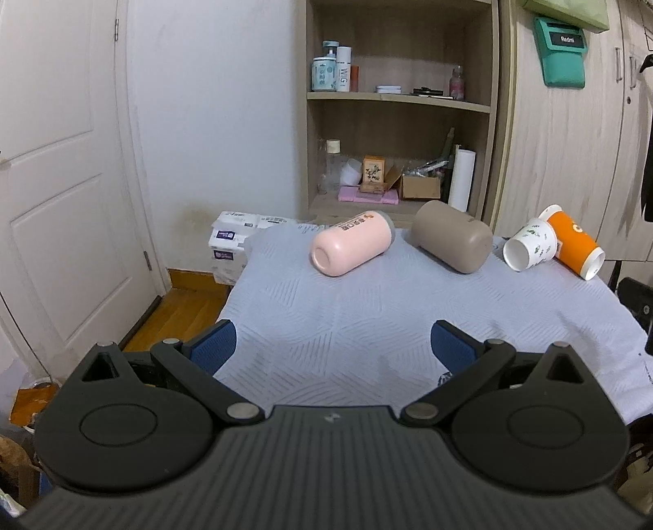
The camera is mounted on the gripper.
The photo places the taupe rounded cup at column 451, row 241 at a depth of 380 mm.
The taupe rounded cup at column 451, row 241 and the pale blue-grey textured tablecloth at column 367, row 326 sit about 168 mm from each other.
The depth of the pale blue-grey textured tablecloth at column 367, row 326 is 308 mm.
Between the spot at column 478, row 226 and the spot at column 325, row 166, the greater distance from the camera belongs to the spot at column 325, row 166.
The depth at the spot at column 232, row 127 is 1075 mm.
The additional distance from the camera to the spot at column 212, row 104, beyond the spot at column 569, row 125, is 500 mm.
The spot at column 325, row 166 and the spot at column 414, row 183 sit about 272 mm from each other.
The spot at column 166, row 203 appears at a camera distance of 1255 mm.
